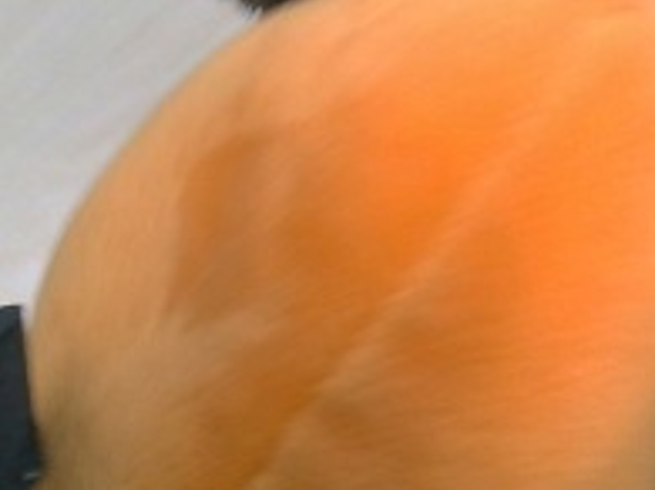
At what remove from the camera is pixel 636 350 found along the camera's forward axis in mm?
86

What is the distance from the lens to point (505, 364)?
81mm

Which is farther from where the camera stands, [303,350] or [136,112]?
[136,112]

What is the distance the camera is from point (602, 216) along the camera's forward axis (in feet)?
0.286

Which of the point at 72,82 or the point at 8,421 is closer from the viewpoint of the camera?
the point at 8,421

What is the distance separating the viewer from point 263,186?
0.089 meters

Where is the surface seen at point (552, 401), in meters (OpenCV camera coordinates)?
(0.025, 0.017, 0.082)

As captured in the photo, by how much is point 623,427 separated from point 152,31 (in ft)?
0.924

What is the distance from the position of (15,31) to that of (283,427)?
28.1cm

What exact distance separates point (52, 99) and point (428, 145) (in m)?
0.227

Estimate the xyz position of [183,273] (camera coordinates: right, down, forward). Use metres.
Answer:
(-0.018, 0.004, 0.092)

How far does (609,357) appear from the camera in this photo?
3.33 inches

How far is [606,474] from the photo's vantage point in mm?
84

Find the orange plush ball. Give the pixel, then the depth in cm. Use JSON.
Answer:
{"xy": [377, 344], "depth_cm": 8.0}

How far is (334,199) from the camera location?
8.5 cm

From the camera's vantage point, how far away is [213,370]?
0.279 ft
